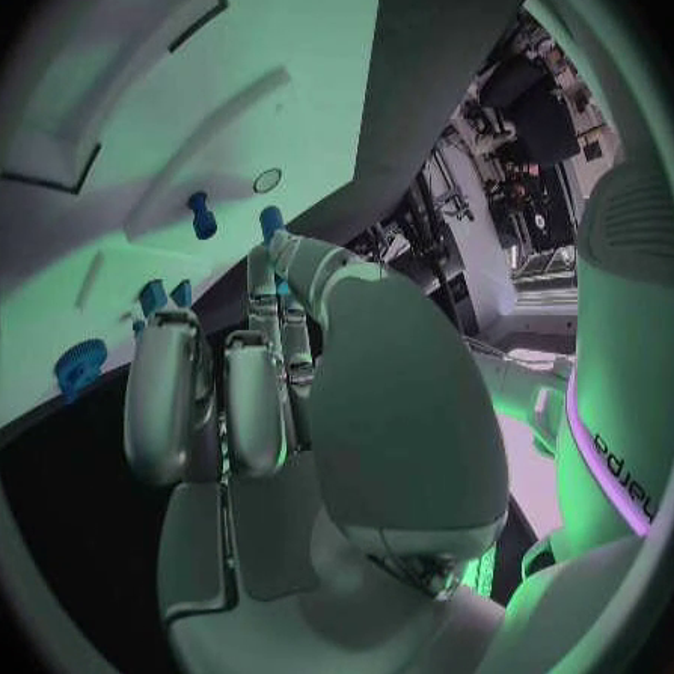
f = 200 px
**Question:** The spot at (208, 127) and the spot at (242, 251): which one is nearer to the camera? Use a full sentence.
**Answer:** Between the spot at (208, 127) and the spot at (242, 251), the one more in the foreground is the spot at (208, 127).

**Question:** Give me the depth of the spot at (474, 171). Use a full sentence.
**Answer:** The spot at (474, 171) is at a depth of 76.5 inches.

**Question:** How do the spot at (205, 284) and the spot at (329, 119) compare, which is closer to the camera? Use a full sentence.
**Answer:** Of the spot at (205, 284) and the spot at (329, 119), nearest the camera position is the spot at (329, 119).

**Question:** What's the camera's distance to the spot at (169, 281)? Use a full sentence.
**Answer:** The distance from the camera to the spot at (169, 281) is 5.5 inches.

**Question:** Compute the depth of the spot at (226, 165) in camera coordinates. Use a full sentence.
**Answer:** From where the picture was taken, the spot at (226, 165) is about 3.4 inches away.

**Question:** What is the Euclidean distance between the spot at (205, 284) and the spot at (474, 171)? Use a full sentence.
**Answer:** The spot at (205, 284) and the spot at (474, 171) sit about 121.5 inches from each other.

